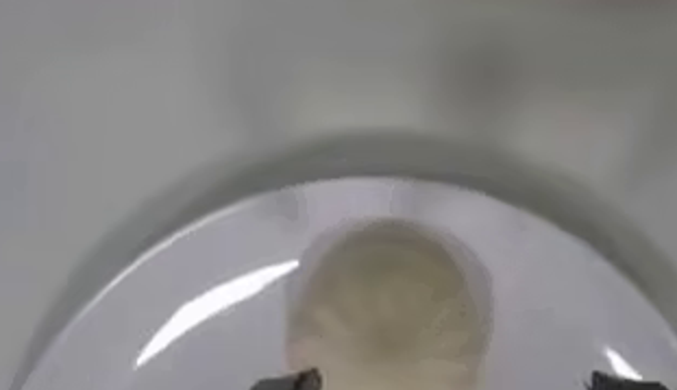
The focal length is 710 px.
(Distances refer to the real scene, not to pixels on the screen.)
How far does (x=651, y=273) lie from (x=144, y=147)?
21.2cm

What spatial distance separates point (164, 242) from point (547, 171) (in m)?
0.153

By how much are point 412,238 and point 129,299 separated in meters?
0.112

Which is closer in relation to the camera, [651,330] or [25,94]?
[651,330]

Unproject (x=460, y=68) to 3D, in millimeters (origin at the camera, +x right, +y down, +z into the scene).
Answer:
(50, -51, 289)

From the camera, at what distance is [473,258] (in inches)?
10.56

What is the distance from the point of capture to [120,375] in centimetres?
28.7

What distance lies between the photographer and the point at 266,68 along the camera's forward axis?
0.985 ft

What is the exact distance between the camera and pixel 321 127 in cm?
29.5

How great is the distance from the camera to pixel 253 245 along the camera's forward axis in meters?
0.282

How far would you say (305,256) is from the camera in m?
0.281

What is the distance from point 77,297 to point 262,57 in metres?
0.122

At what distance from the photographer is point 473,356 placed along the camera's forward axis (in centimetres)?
27.2

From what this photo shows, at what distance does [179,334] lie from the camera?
0.287 meters

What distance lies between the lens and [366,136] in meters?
0.293

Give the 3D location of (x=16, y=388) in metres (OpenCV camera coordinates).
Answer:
(-0.128, 0.078, 0.299)

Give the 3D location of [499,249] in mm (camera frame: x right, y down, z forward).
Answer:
(61, 21, 264)

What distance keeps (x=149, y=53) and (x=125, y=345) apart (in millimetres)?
119

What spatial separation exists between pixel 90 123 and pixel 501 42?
17.2cm
